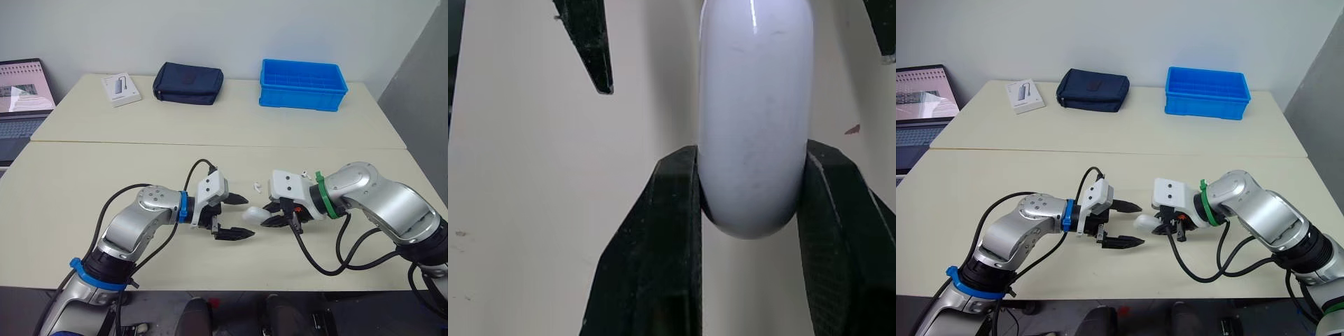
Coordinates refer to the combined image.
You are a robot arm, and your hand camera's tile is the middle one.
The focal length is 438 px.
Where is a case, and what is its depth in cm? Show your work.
Location: (755, 93)
Edges: (700, 101), (810, 103)
Span in pixels = √((810 - 700)² + (103 - 101)²) = 110 px
Real span ≈ 2.0 cm
Distance from the camera = focal length · real span / span in pixels = 438 · 2.0 / 110 = 8.0 cm
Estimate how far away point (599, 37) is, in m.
0.094
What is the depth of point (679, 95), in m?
0.179
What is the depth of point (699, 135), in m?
0.081
